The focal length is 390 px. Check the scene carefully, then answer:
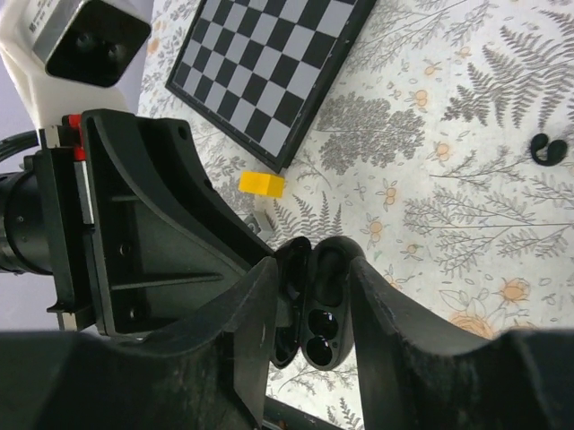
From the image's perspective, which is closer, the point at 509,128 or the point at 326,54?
the point at 509,128

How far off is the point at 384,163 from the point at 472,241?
11.3 cm

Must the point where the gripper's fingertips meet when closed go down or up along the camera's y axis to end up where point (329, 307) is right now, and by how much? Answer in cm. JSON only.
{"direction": "down", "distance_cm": 2.3}

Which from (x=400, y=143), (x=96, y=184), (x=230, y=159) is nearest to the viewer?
(x=96, y=184)

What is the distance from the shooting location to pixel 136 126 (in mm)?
182

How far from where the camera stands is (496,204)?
0.302 m

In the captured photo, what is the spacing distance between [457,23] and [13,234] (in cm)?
37.3

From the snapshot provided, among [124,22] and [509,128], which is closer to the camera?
[124,22]

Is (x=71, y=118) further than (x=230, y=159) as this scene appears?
No

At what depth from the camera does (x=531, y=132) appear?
11.47 inches

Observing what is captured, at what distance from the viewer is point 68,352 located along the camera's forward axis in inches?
1.35

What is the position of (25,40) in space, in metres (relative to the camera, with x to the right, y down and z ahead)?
(-0.111, -0.074, 0.172)

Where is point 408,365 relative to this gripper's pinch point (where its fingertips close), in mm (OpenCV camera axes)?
(9, 3, -90)

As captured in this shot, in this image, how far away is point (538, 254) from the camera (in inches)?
10.90

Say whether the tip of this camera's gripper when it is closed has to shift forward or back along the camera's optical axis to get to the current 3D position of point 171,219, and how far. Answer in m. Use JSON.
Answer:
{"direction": "forward", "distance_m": 0.020}

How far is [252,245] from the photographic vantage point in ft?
0.650

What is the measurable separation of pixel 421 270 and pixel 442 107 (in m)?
0.148

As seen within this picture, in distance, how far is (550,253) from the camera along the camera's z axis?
0.892ft

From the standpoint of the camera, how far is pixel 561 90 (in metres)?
0.281

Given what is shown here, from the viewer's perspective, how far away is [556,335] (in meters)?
0.032

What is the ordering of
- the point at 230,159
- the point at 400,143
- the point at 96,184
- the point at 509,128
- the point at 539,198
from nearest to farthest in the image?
the point at 96,184 < the point at 539,198 < the point at 509,128 < the point at 400,143 < the point at 230,159

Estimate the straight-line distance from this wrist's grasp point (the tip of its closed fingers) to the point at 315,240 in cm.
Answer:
27.2

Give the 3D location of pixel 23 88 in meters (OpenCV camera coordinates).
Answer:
(-0.111, -0.054, 0.171)

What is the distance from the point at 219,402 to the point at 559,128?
0.319 metres

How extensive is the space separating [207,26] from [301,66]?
0.225 meters

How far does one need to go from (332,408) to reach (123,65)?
1.128 feet

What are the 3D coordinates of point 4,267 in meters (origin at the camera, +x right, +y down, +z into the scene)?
(-0.146, 0.027, 0.209)
